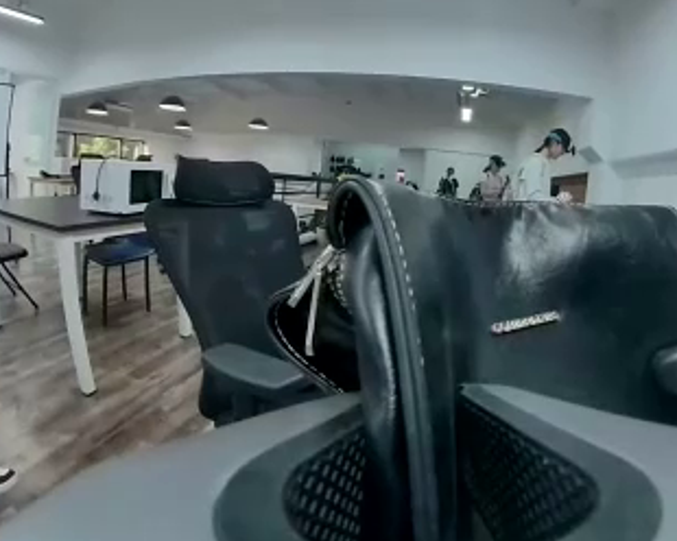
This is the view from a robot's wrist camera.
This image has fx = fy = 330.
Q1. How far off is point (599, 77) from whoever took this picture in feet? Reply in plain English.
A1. From the look of it, point (599, 77) is 7.2 ft from the camera.

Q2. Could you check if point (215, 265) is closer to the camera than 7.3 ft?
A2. yes

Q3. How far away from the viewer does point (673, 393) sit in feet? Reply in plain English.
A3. The camera depth at point (673, 393) is 0.3 ft.

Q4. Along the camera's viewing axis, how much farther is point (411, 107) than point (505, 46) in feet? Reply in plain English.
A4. With point (505, 46) set to zero depth, point (411, 107) sits at 8.5 ft.

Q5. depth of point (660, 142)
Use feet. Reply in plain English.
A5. The range from the camera to point (660, 142) is 5.0 ft.

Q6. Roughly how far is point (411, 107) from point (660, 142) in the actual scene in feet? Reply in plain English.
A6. A string stretched from point (411, 107) to point (660, 142) would measure 13.7 ft.

